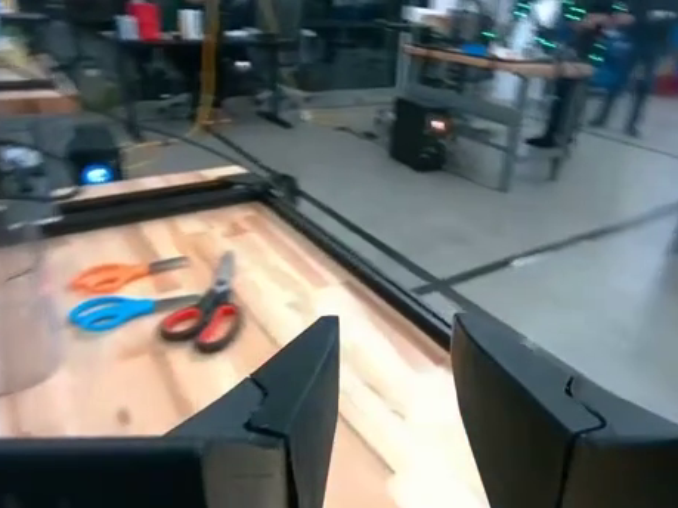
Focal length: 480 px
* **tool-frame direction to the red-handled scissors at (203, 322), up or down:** Down
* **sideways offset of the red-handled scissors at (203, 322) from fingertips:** Left 16 cm
